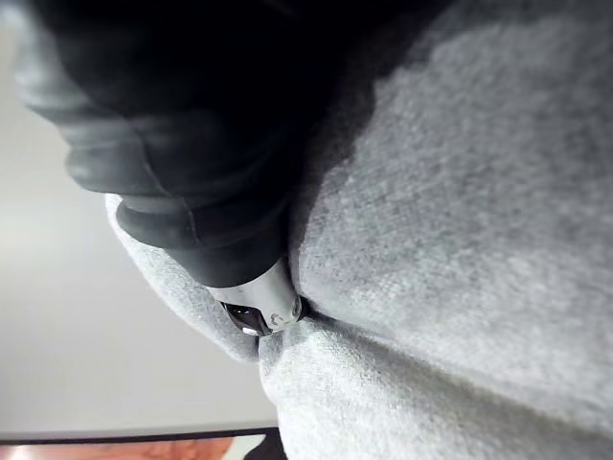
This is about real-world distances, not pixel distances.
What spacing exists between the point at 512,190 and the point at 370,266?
26mm

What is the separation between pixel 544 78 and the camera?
0.110 ft

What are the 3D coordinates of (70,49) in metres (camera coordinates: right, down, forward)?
(-0.027, -0.022, 0.033)

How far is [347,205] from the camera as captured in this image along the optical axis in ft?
0.177

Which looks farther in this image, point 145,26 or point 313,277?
point 313,277

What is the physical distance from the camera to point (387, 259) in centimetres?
5.2

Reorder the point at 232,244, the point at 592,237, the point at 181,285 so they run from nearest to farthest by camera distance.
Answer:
1. the point at 592,237
2. the point at 232,244
3. the point at 181,285

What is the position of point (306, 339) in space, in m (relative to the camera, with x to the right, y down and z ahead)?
(0.002, 0.030, 0.087)

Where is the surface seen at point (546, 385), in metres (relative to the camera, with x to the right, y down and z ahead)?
(0.036, 0.021, 0.041)

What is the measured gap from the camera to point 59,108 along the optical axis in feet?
0.126

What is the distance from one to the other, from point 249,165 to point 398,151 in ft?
0.079

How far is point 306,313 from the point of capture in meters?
0.088

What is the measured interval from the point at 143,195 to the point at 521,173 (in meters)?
0.056

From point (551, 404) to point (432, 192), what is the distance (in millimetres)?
36

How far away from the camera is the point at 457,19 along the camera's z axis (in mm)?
36

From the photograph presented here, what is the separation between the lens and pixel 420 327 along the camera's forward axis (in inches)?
2.13

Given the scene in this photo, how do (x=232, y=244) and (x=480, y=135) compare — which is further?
(x=232, y=244)

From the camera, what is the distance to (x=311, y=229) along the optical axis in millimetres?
62

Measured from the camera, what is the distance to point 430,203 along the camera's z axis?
0.045 metres

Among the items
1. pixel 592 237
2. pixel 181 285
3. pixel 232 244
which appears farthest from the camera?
pixel 181 285

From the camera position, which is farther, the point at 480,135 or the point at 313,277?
the point at 313,277
